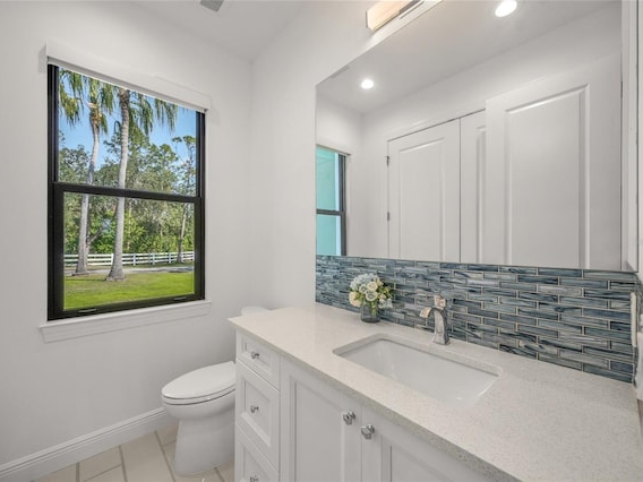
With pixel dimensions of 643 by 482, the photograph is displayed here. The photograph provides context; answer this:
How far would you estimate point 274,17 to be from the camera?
202cm

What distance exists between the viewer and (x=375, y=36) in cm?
148

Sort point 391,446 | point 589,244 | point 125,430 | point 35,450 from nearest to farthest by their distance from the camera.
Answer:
1. point 391,446
2. point 589,244
3. point 35,450
4. point 125,430

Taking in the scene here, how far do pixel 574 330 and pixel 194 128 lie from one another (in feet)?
8.11

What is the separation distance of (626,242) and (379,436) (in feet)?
2.81

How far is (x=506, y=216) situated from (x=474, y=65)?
60 centimetres

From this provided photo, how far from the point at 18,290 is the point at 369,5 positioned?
236 cm

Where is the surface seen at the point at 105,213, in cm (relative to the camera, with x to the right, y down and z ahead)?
(-140, -18, 184)

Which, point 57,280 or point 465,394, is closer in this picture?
point 465,394

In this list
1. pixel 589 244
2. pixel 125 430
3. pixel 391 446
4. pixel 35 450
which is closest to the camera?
pixel 391 446

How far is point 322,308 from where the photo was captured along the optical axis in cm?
172

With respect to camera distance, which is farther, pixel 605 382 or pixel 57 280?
pixel 57 280

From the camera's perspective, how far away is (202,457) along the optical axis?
160 centimetres

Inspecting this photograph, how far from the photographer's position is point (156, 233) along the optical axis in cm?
206

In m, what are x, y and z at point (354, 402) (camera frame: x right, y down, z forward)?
(0.09, 0.46, 0.84)

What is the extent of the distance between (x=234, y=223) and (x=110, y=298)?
0.98 metres

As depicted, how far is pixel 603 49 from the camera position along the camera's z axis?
34.6 inches

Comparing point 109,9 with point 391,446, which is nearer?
point 391,446

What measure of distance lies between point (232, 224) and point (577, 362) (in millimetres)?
2136

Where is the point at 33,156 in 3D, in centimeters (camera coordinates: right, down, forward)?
(-157, -46, 153)

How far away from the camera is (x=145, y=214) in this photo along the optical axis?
2.01 metres

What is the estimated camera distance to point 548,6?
973 mm

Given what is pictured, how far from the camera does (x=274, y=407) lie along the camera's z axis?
1.14m
